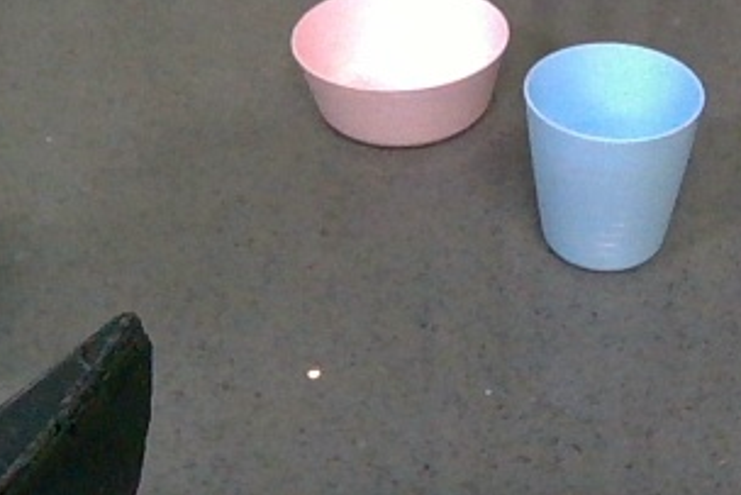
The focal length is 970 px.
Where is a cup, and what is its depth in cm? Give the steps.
Location: (610, 106)
Edge pixels: (614, 42), (614, 269)
Size in the image = 269 − 42 = 227 px
True size ≈ 10.4 cm
Depth = focal length × true size / size in the image = 970 × 10.4 / 227 = 44.4 cm
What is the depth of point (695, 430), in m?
0.362
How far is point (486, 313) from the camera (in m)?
0.414
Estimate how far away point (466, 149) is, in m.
0.515
